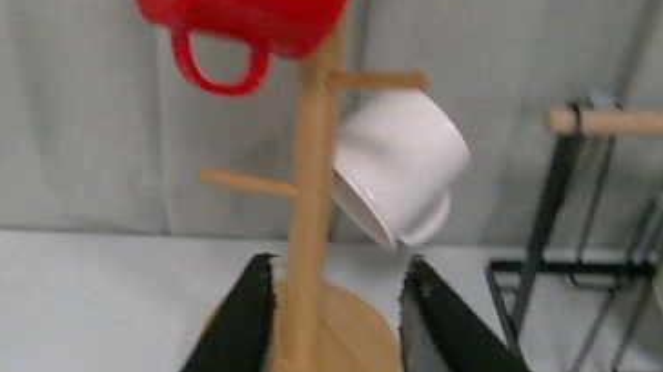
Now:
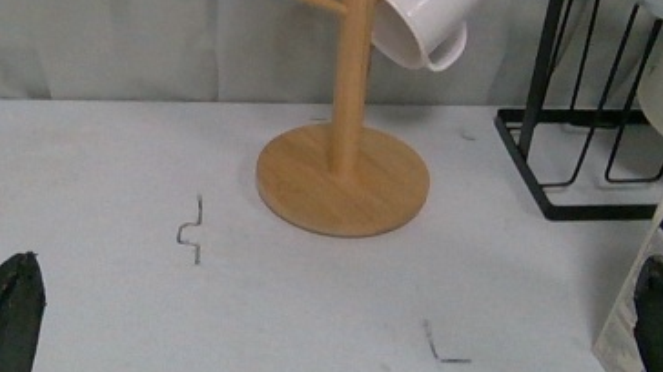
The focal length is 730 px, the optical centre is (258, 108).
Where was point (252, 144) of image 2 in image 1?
[200, 302]
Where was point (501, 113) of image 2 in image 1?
[493, 266]
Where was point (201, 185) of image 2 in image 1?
[132, 363]
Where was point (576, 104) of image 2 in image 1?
[585, 250]
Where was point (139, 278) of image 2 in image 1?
out of view
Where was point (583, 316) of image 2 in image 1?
out of view
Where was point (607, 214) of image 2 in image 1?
out of view
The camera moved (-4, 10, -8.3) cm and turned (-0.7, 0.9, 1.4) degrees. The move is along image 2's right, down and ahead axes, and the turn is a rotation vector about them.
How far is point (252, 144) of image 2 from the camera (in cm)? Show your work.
In image 1: (200, 302)
Lens distortion: small
Corrected for the turn = (200, 302) rotated by (0.7, -0.9, -1.4) degrees = (193, 294)
Parallax in y = 294 - 144 = 150 px
Pixels from centre = 294 - 108 = 186 px
Depth = (focal length * move down - pixels from centre * move ahead) / parallax = (730 * 10 - 186 * (-8.3)) / 150 = (7300 - (-1543.8)) / 150 = 8843.8 / 150 = 59.0 cm
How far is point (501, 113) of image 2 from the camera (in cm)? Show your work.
In image 1: (493, 266)
Lens distortion: small
Corrected for the turn = (493, 266) rotated by (0.7, -0.9, -1.4) degrees = (483, 250)
Parallax in y = 250 - 113 = 137 px
Pixels from centre = 250 - 108 = 142 px
Depth = (focal length * move down - pixels from centre * move ahead) / parallax = (730 * 10 - 142 * (-8.3)) / 137 = (7300 - (-1178.6)) / 137 = 8478.6 / 137 = 61.9 cm
